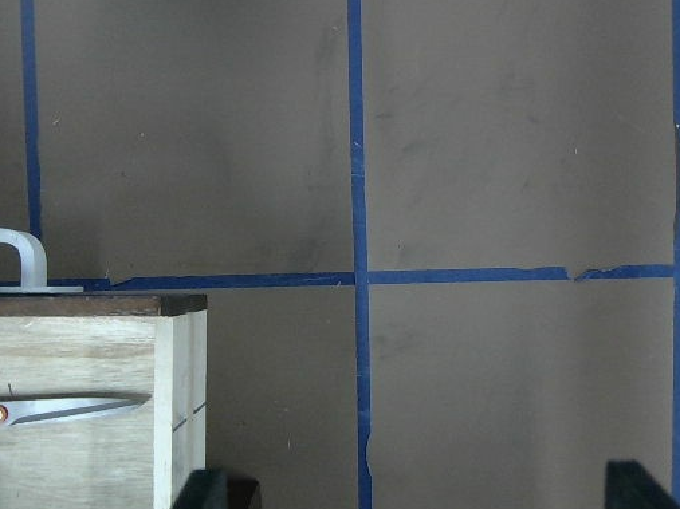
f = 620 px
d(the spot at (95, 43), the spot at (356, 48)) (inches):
8
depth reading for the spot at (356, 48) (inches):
18
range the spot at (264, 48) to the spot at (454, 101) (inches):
6
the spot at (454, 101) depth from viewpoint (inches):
18
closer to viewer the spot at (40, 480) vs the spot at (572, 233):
spot at (40, 480)
